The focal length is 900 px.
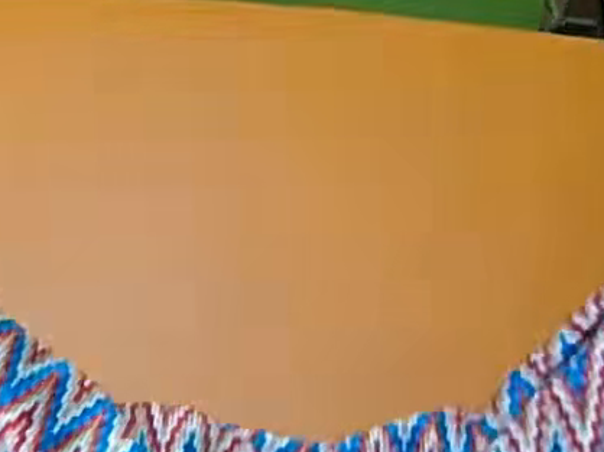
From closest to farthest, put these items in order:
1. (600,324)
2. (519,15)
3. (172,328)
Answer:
(600,324)
(172,328)
(519,15)

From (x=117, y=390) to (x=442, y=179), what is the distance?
356 millimetres

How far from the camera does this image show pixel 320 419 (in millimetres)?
853

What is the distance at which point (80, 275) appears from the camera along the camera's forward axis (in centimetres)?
80.9

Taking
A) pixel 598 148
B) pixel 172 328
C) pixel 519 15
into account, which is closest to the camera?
pixel 598 148

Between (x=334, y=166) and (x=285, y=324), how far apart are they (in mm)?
156

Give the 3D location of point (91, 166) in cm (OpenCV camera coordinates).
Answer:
(-19.1, -5.3, 80.8)

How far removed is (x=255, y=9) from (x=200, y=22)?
2.02 inches

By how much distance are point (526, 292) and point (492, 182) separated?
0.101 metres

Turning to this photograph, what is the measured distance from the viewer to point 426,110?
32.67 inches

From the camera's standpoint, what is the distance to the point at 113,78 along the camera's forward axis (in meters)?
0.809

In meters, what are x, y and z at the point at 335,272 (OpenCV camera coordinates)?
(0.031, 0.044, 0.856)

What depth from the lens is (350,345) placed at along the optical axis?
854 mm

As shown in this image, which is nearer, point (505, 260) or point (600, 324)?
point (600, 324)

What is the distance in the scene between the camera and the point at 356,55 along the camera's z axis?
837mm

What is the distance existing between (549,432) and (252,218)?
38.4cm

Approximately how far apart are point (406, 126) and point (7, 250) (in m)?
0.374

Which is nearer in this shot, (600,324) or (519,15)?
(600,324)

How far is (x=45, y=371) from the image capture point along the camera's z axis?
1.771 ft

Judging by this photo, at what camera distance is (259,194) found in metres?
0.856

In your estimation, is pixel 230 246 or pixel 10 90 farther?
pixel 230 246

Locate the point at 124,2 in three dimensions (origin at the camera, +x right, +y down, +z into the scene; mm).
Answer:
(-159, -199, 807)

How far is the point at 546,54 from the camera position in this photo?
0.782 m
